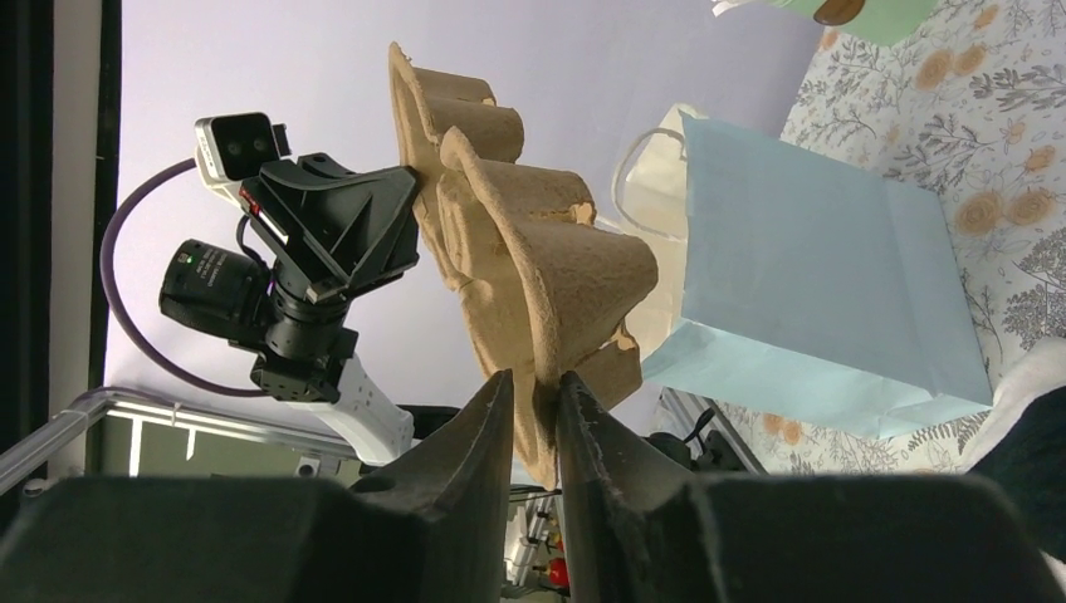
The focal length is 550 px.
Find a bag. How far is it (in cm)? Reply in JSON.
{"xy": [820, 327], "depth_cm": 38.4}
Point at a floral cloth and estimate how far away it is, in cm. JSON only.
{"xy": [934, 109], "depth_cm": 52.8}
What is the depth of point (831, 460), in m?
0.55
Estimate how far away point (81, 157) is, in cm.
88.9
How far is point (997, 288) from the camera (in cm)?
42.5
